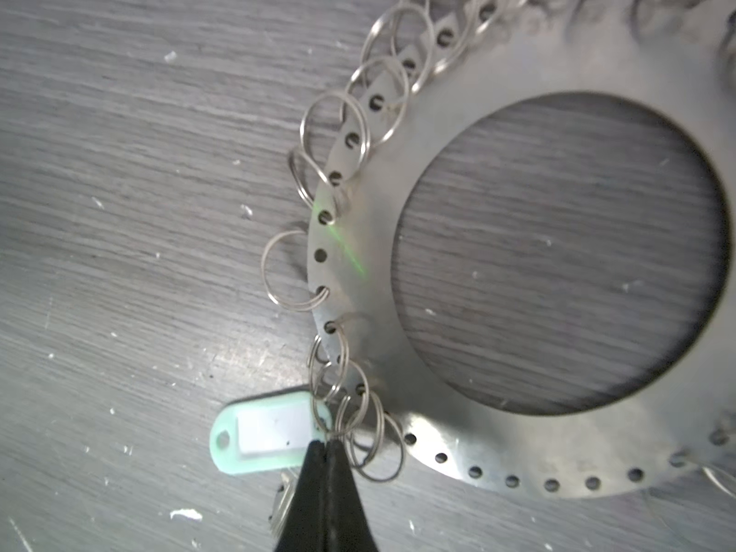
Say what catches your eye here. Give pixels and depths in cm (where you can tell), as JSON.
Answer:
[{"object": "keys", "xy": [267, 437], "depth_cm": 11.2}, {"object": "keyring", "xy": [322, 293]}]

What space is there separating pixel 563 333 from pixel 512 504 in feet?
0.192

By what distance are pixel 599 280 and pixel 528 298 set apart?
0.75 inches

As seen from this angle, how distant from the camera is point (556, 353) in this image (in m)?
0.104

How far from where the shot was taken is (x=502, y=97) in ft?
0.307

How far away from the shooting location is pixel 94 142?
0.102 metres

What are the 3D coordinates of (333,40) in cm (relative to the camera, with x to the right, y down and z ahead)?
(-1.1, -6.6, 9.3)

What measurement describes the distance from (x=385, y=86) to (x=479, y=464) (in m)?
0.119

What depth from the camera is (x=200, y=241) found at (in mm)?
105

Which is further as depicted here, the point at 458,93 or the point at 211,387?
the point at 211,387

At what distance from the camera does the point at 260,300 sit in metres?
0.107

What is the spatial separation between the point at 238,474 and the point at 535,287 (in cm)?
12.7

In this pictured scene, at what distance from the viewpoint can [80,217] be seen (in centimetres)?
10.6

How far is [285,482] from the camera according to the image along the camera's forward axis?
0.388 ft

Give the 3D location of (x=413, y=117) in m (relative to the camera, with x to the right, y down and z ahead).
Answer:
(0.013, -0.044, 0.095)

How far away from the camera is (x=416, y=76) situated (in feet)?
0.306
